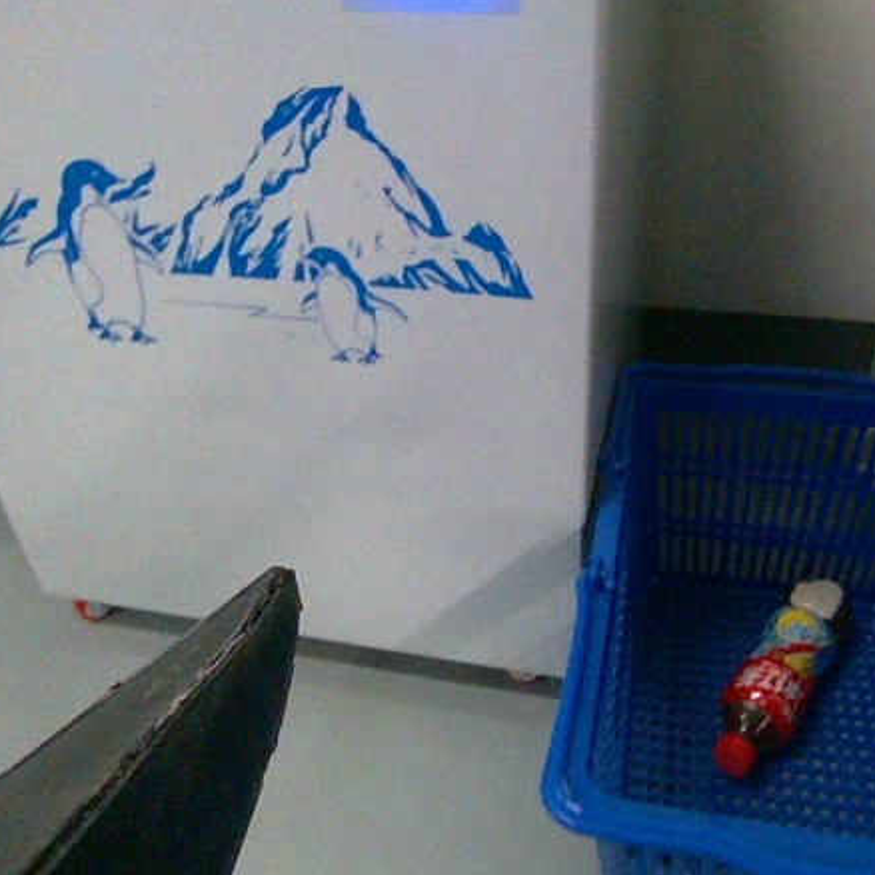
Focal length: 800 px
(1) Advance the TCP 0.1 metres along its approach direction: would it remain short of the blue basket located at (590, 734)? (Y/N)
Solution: Y
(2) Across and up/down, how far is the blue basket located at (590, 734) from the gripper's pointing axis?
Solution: right by 0.012 metres / down by 0.299 metres
